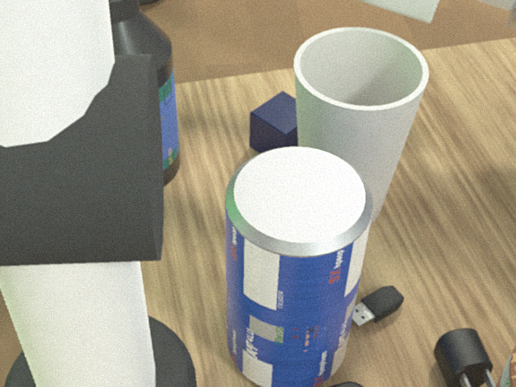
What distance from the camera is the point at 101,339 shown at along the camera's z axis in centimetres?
30.3

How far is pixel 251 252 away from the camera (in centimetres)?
33.4

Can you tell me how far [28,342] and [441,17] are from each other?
0.47 metres

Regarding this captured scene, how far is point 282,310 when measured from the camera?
0.35 metres

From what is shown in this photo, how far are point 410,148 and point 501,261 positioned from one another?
0.11m

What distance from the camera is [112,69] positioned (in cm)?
24.5

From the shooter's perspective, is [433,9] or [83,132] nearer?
[83,132]

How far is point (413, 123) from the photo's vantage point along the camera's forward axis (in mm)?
561

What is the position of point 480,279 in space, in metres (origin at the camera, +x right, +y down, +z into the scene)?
(0.134, 0.051, 0.465)

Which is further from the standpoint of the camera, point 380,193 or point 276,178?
point 380,193

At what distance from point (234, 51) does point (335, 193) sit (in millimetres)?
300

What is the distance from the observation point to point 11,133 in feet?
0.75

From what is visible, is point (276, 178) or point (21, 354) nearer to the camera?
point (276, 178)

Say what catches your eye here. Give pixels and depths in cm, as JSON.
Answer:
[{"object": "can", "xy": [293, 264], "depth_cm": 32.8}, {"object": "cup", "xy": [363, 82], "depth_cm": 47.1}]

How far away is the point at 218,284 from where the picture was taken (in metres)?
0.46

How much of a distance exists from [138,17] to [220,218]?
0.14 meters

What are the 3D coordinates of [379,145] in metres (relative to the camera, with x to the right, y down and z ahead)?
(0.066, -0.026, 0.426)

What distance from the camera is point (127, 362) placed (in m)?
0.33
